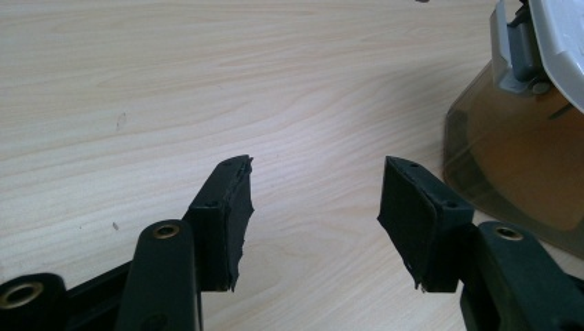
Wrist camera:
1. depth of the spot at pixel (x=400, y=262)
Give it in centimeters. Roughly is fine. Write numbers in words.
twenty-two centimetres
2. What's the distance to the grey latch at (x=518, y=58) from the camera position in centimeters? Roughly is fine. Write numbers in words.
twenty-one centimetres
3. depth of the spot at pixel (x=324, y=298)
Give it in centimeters. Roughly is fine. Write numbers in words.
twenty centimetres
4. In this picture, how far from the camera is the spot at pixel (x=378, y=170) in centimeters? Roughly is fine. Write numbers in words.
twenty-six centimetres
5. how far away is the spot at pixel (x=17, y=84) from the camera in this shot
Give it in centimeters. Roughly is fine. Write numbers in words.
twenty-two centimetres
6. What's the distance to the spot at pixel (x=368, y=244) from the camera position in centimeters? Roughly is fine. Write numbers in words.
twenty-two centimetres
7. is the spot at pixel (x=92, y=255) closer than 40 centimetres to the camera
True or false?
true
8. Camera-to-spot at pixel (x=33, y=191) range in centimeters? Roughly is fine. Write numbers in words.
eighteen centimetres
